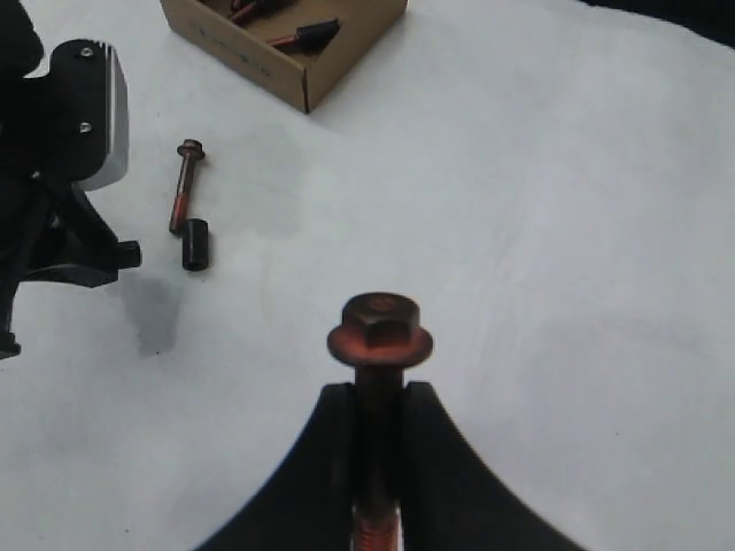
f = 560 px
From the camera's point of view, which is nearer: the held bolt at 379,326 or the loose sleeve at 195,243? the held bolt
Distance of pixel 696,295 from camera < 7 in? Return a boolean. false
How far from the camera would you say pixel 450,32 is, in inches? 20.4 in
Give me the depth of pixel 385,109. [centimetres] 47.9 cm
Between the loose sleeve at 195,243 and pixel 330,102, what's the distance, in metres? 0.169 m
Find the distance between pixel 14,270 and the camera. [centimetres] 23.8 cm
